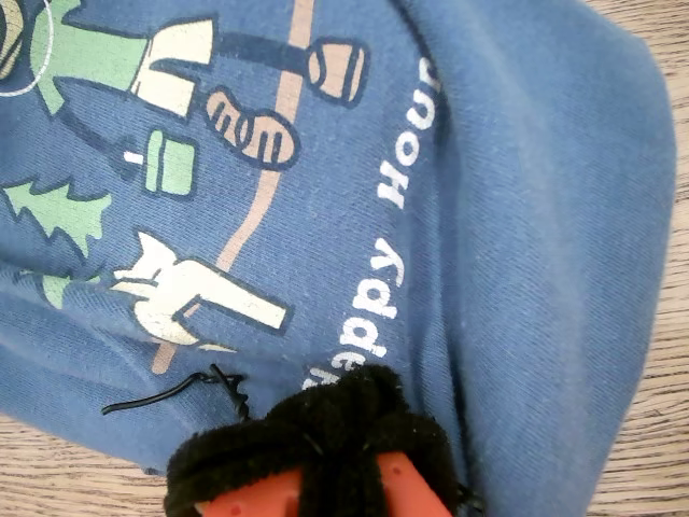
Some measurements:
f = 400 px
1. Can you tell how far pixel column 226, row 68 is from the camera? Use centimeters. Answer in a sentence.
The picture puts pixel column 226, row 68 at a depth of 13.2 cm.
